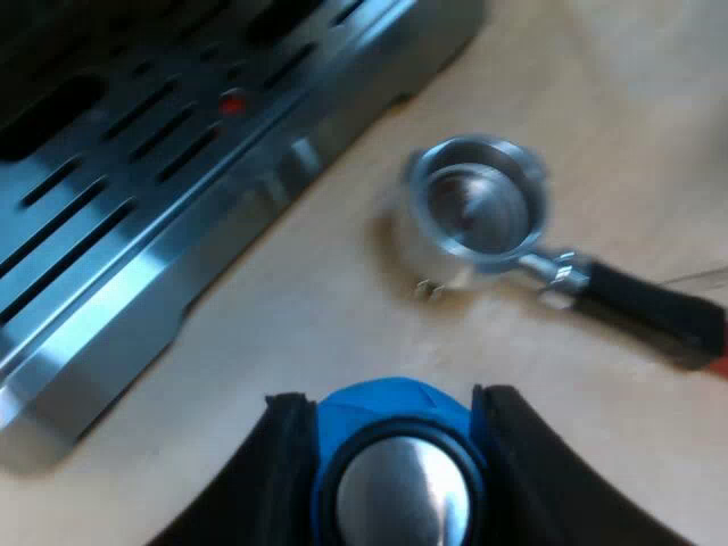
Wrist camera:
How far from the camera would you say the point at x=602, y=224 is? ~35.8 cm
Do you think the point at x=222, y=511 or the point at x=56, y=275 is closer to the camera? The point at x=222, y=511
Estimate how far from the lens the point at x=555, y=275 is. ~30.5 cm
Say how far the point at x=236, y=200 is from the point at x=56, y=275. ~7.6 cm
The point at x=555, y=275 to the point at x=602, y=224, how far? ~7.1 cm
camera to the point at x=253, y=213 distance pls ~30.3 cm
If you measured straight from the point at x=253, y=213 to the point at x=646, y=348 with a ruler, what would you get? ~19.5 cm
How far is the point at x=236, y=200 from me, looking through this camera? ~29.2 cm
